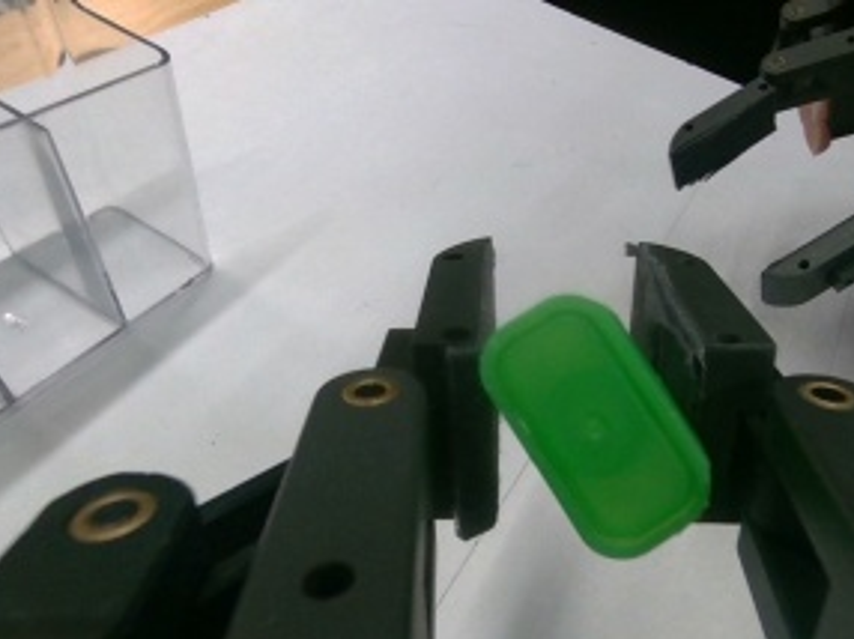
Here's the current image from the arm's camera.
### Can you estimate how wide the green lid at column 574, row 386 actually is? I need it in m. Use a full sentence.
The span of the green lid at column 574, row 386 from edge to edge is 0.019 m.

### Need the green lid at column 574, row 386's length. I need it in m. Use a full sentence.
From one end to the other, the green lid at column 574, row 386 is roughly 0.033 m.

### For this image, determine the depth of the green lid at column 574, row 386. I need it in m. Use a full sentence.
The picture puts the green lid at column 574, row 386 at a depth of 0.081 m.

